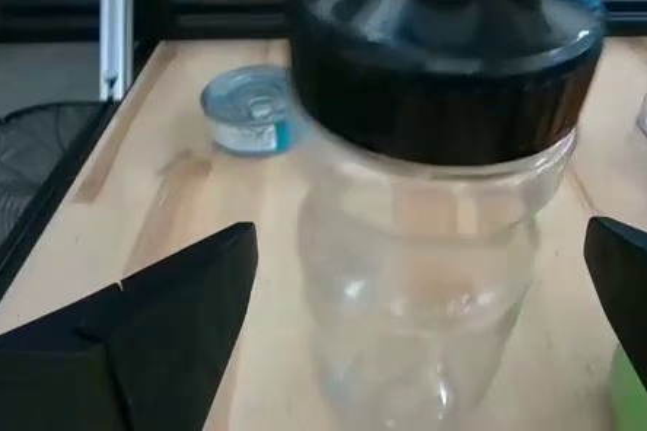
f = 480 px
What about the black ribbed lid located at (x=443, y=57), within 0.033 meters of the jaw tips? Reply YES or NO. NO.
